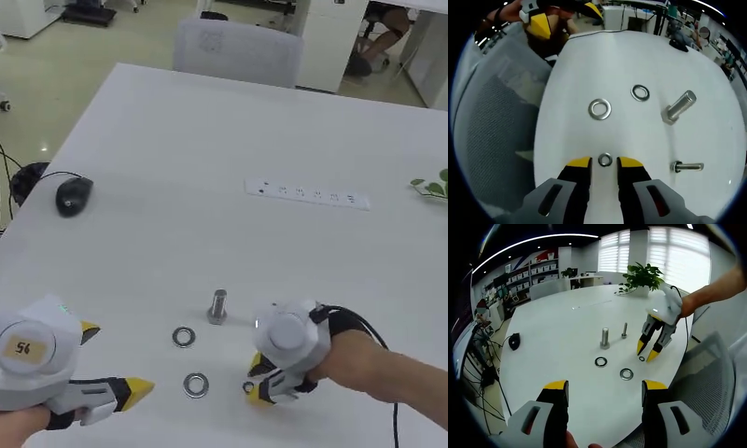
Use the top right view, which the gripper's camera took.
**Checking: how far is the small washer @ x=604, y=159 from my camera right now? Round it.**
I'd say 13 centimetres.

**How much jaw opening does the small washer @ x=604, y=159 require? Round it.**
I'd say 2 centimetres.

